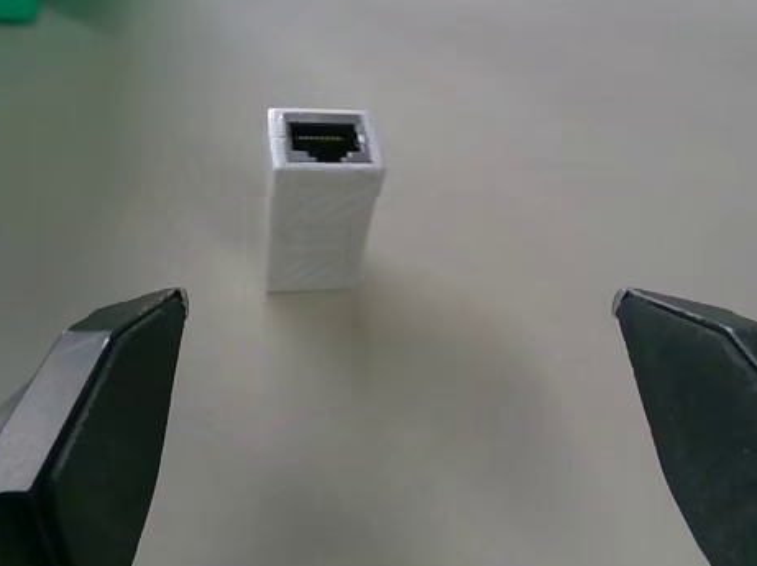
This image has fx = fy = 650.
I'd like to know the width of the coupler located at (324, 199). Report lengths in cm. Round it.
roughly 2 centimeters

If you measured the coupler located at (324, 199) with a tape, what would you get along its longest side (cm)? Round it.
Estimated 4 centimeters.

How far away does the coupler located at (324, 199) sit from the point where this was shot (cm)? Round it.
That's 12 centimeters.

